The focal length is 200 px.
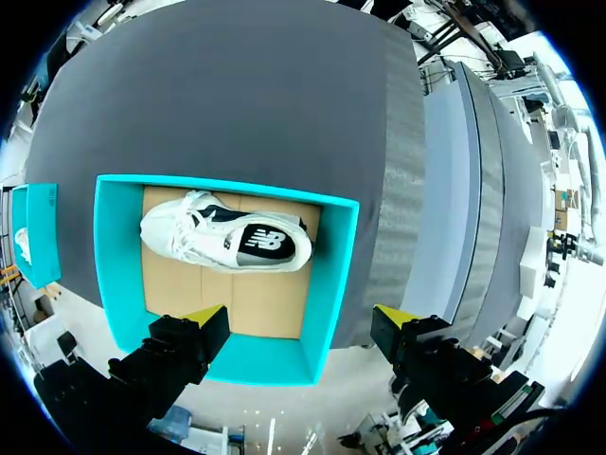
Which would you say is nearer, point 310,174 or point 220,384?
point 310,174

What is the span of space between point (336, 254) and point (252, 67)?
400 mm

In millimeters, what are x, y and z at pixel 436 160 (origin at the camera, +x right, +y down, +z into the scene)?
(570, -304, 671)

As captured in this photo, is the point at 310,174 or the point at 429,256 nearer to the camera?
the point at 310,174

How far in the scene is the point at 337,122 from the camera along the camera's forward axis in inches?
13.67

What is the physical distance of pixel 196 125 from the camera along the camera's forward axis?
0.30 meters

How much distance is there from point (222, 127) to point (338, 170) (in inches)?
9.16

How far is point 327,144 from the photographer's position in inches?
13.79

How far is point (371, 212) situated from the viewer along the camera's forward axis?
1.260ft

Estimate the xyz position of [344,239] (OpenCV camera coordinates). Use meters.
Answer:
(0.054, 0.009, 0.249)

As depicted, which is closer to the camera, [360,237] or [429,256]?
[360,237]

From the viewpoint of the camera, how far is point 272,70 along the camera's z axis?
0.31m

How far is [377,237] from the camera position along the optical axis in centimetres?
39.7

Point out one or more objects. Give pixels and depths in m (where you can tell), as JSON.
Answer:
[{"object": "white shoe", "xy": [228, 242], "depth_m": 0.234}, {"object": "box", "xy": [115, 285]}]

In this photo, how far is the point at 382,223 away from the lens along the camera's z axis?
1.295ft

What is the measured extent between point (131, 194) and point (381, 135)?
19.93 inches

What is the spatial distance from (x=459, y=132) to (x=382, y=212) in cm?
57.8

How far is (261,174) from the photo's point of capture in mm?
339
